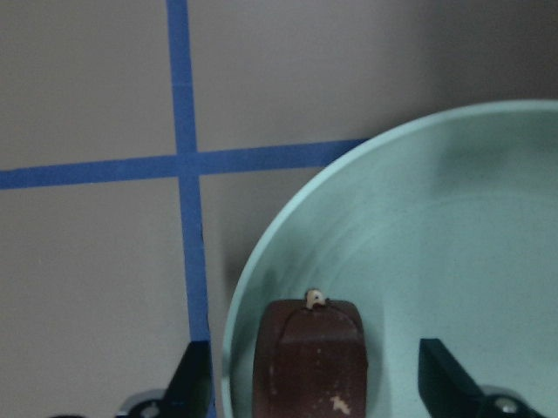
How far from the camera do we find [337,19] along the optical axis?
6.27 inches

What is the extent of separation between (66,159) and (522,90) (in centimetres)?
19.5

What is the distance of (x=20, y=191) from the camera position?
7.72 inches

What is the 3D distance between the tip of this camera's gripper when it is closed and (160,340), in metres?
0.072

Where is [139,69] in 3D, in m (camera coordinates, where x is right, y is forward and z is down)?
(-0.063, 0.179, -0.062)

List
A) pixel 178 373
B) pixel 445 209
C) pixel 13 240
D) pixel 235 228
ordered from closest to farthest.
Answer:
pixel 178 373 → pixel 445 209 → pixel 235 228 → pixel 13 240

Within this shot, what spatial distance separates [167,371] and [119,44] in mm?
150

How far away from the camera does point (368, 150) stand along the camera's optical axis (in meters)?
0.134

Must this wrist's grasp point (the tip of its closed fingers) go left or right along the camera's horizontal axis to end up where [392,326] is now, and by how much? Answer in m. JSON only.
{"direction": "right", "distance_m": 0.032}

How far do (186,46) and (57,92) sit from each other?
2.64 inches

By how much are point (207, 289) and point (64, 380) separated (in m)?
0.091

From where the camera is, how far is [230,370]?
5.96 inches

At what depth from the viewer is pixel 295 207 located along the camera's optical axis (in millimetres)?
141

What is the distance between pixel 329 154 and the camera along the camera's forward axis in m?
0.163

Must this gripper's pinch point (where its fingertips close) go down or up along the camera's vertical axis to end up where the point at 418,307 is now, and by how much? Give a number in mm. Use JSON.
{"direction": "up", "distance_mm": 20}

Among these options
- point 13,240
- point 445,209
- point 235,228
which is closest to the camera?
point 445,209

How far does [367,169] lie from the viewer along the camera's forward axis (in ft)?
0.467

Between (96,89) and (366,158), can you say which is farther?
(96,89)

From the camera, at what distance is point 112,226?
0.187 metres

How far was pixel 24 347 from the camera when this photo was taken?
20.2 cm

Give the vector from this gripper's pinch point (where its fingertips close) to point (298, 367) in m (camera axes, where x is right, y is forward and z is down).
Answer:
(-0.007, -0.034, -0.008)

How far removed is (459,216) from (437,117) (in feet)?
0.138

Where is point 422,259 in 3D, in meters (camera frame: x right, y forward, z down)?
(0.054, 0.155, 0.020)

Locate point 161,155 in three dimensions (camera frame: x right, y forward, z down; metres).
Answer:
(-0.054, 0.179, -0.024)

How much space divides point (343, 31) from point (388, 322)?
0.116 meters

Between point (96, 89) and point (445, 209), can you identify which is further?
point (96, 89)

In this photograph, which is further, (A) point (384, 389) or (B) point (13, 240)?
(B) point (13, 240)
